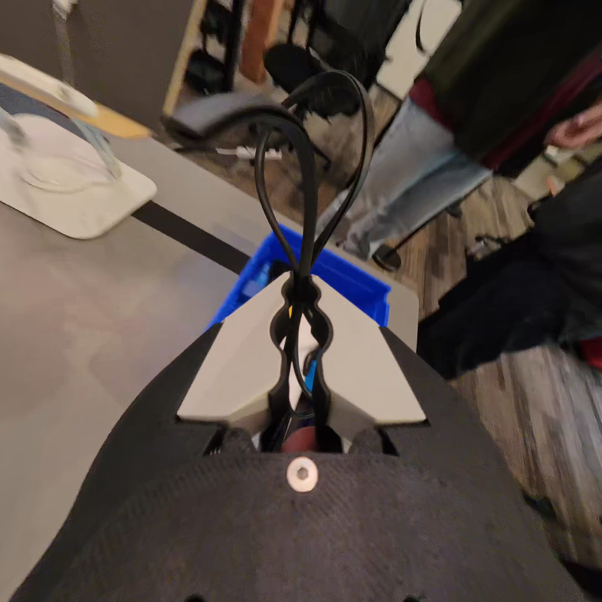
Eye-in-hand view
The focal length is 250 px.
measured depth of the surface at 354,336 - 0.089 meters
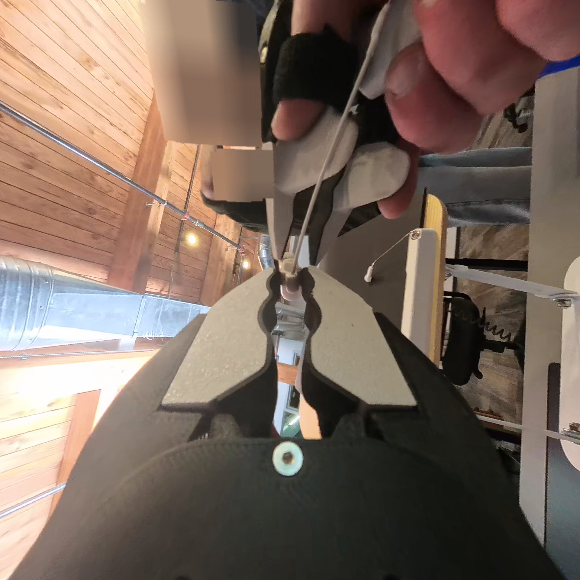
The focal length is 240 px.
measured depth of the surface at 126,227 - 2.375 meters
